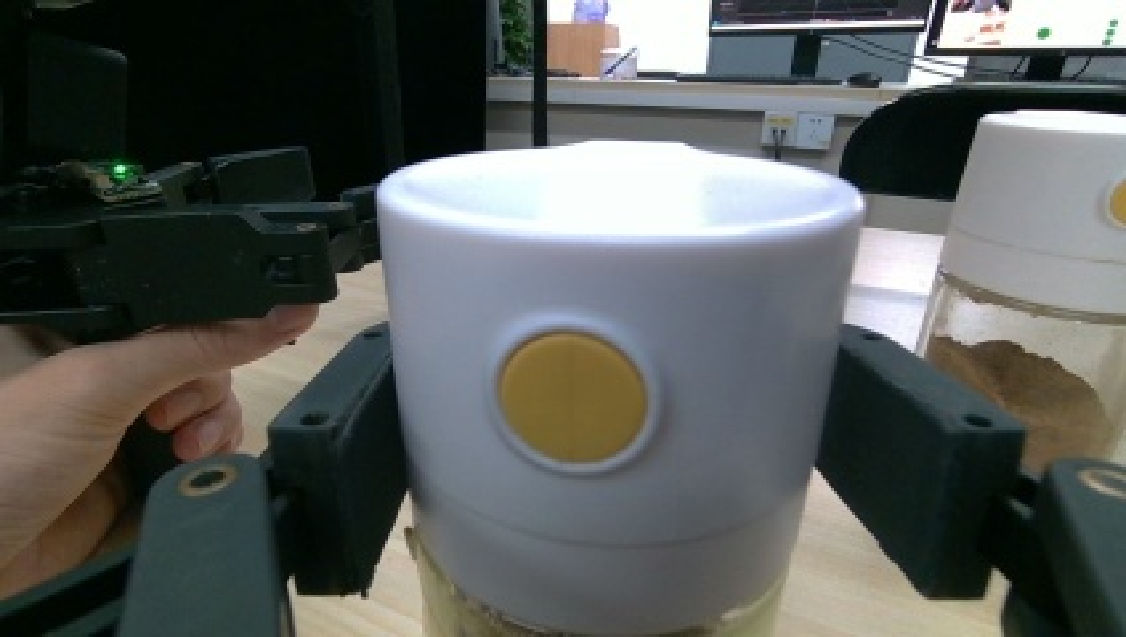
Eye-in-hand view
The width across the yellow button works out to 1.5 cm.
